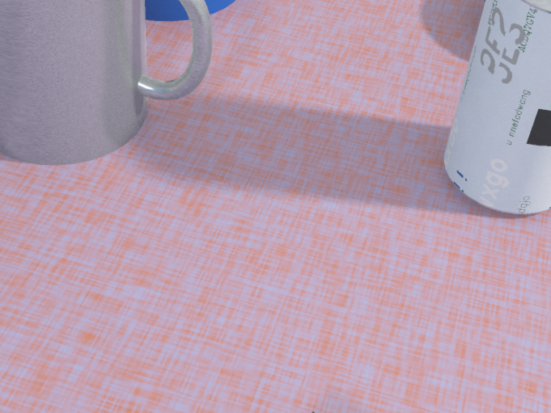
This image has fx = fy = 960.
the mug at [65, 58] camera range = 17.2in
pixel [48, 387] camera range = 15.2in
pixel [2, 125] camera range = 18.4in
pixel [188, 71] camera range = 18.5in
